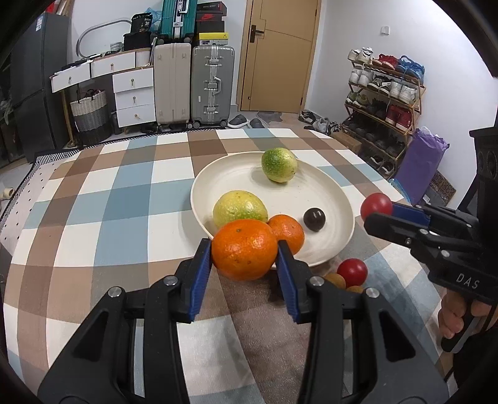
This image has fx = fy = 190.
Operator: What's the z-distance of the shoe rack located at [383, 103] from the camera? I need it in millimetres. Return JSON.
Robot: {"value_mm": 1115}
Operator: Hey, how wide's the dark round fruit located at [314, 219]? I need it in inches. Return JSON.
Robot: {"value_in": 1.0}
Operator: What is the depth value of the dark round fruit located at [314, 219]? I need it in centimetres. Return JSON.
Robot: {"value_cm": 20.1}
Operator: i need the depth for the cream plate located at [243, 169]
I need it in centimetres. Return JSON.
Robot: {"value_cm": 28.7}
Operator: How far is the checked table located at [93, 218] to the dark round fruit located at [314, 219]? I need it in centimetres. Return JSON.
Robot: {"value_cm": 27.2}
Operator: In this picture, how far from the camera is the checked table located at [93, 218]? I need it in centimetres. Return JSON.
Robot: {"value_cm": 19.0}
